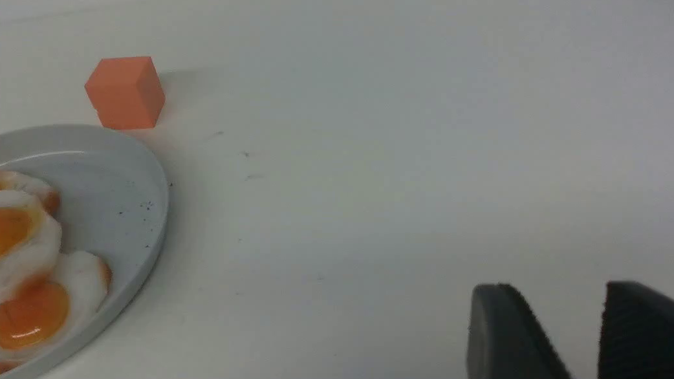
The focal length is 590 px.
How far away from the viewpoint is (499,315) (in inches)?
3.82

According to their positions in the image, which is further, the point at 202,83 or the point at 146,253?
the point at 202,83

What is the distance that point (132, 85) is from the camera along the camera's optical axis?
0.373 metres

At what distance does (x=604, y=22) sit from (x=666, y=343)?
1.311 ft

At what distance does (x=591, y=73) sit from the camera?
0.390 meters

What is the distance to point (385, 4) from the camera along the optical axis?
48.7 cm

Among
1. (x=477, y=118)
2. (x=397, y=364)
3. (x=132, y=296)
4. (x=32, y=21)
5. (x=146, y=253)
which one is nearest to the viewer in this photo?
(x=397, y=364)

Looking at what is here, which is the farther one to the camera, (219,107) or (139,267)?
(219,107)

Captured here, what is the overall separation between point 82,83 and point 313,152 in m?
0.207

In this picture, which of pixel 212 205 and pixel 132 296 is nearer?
pixel 132 296

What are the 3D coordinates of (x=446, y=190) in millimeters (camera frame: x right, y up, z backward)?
(61, -1, -327)

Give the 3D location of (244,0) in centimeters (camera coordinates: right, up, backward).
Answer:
(-8.3, 16.8, -52.0)

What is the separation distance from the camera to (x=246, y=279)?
296 millimetres

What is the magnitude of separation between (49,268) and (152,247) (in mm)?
52

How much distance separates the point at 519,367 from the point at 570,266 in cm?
21.6

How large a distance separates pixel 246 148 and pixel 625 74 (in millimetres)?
249

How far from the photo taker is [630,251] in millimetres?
286

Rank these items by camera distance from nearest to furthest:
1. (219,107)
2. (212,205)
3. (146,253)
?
1. (146,253)
2. (212,205)
3. (219,107)

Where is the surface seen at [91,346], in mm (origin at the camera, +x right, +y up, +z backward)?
(-116, -74, -276)

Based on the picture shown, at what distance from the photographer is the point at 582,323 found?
26.1 centimetres

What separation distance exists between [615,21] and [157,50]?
1.146 feet

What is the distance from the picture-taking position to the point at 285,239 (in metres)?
0.314

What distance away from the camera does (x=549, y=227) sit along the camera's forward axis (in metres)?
0.302
